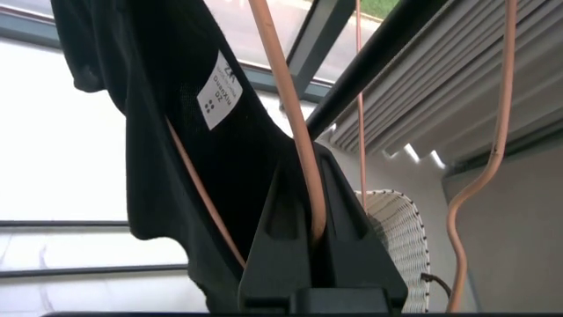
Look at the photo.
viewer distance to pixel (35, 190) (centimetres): 80
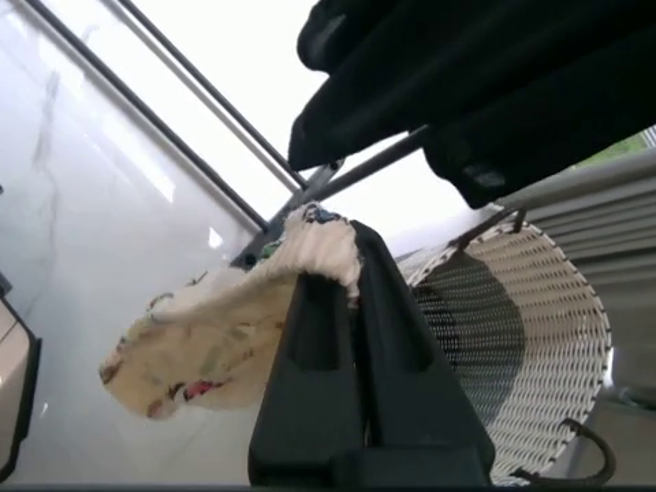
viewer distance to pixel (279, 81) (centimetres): 101
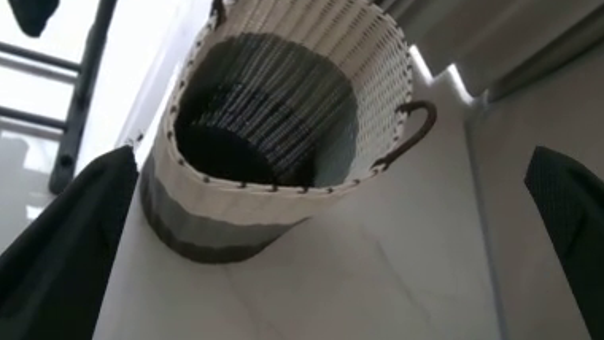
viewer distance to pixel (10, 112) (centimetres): 98
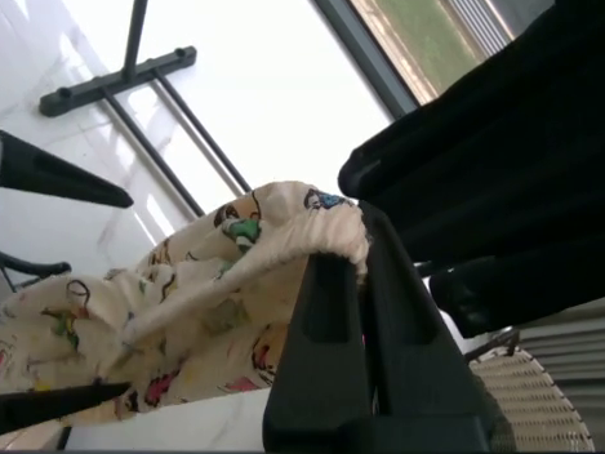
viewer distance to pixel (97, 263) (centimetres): 88
